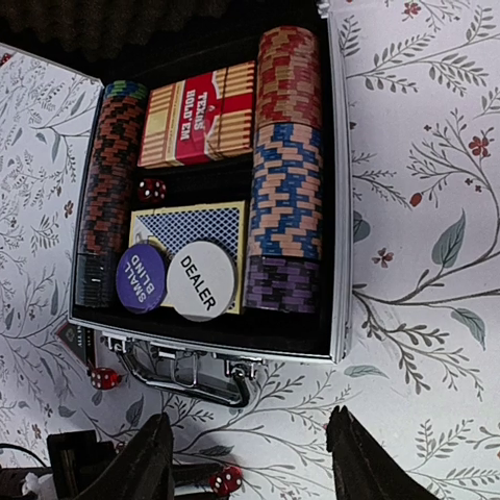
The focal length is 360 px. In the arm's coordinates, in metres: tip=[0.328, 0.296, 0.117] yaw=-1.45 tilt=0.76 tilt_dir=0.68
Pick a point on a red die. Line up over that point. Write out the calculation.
Red die: at (152, 190)
Spot straight below the gripper: (336, 370)
Gap right in the image ~ -0.116 m
Gap up in the image ~ 0.121 m
Image right, in the arm's axes = (cos(yaw), sin(yaw)) = (cos(-1.45), sin(-1.45)) = (0.121, -0.993)
Image up, in the arm's axes = (-sin(yaw), cos(yaw)) = (0.993, 0.121)
Move = gap right * image right + gap up * image up = -0.116 * (0.121, -0.993) + 0.121 * (0.993, 0.121) = (0.106, 0.130) m
Goal = tip + move = (0.328, 0.296) + (0.106, 0.130) = (0.434, 0.426) m
Distance to move = sqrt(0.106**2 + 0.130**2) = 0.168 m
Lined up before moving (within 0.02 m)? 0.168 >= 0.02, so no
